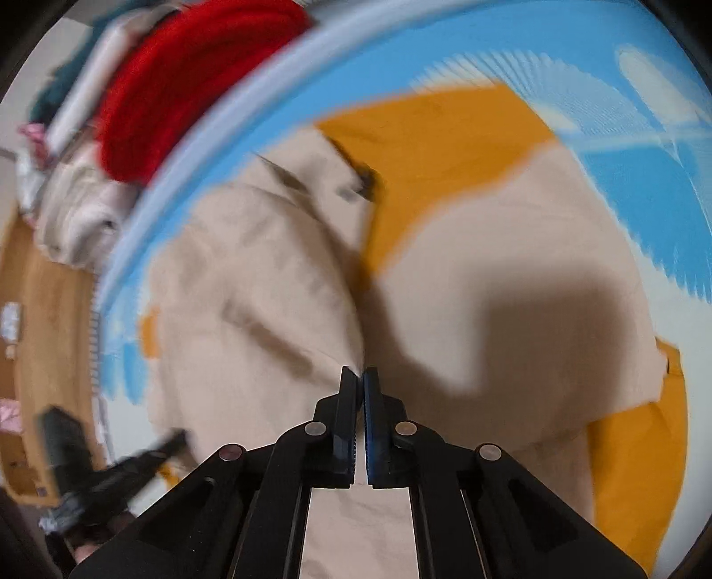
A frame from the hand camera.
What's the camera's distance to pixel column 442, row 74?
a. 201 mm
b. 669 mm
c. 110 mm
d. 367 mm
a. 201 mm
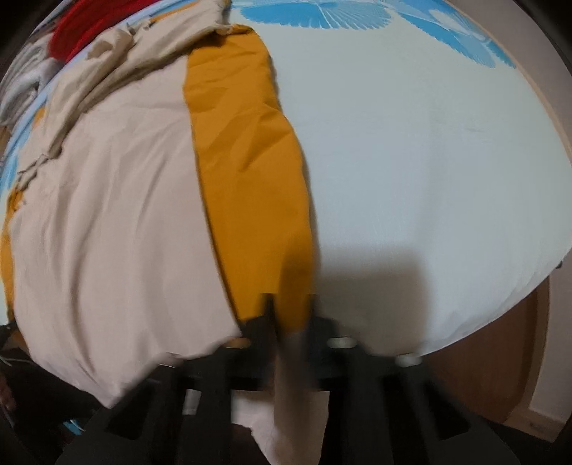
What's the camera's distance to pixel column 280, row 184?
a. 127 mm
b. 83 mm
a. 127 mm
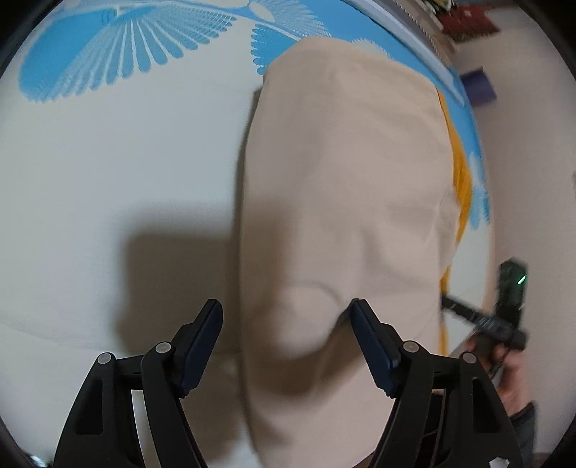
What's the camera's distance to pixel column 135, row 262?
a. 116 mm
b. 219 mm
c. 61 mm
a. 116 mm
